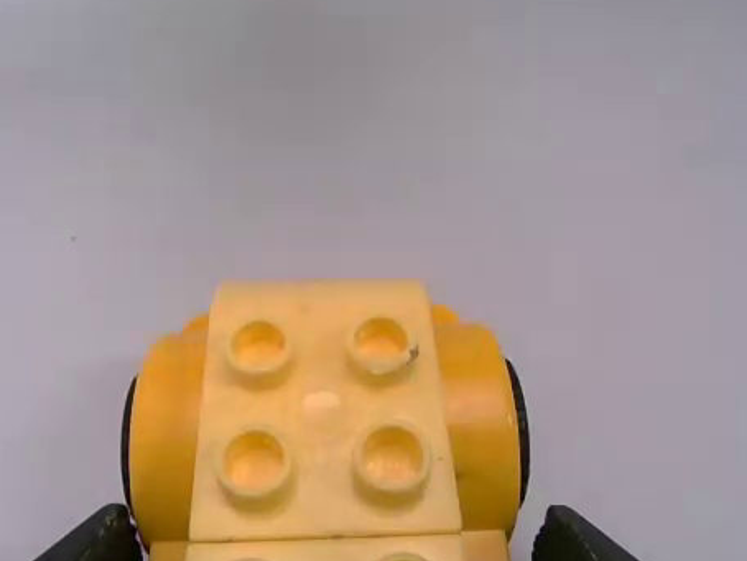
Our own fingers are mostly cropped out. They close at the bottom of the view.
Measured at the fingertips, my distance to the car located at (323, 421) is two centimetres.
